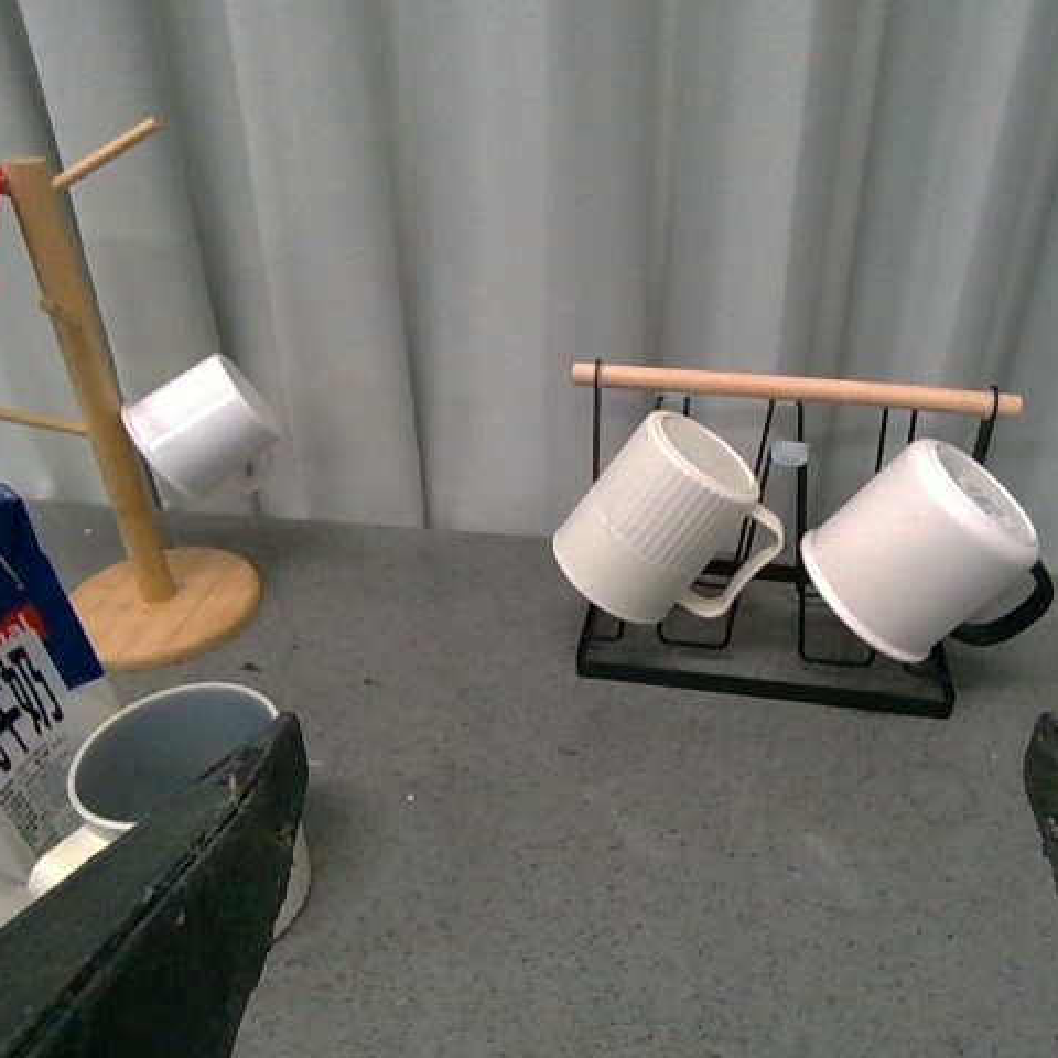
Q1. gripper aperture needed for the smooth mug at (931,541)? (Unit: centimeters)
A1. 10.9 cm, roughly.

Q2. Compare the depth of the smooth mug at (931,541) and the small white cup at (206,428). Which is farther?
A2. That's the small white cup.

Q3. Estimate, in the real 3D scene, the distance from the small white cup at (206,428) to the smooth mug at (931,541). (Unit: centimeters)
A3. Somewhere around 41.3 cm.

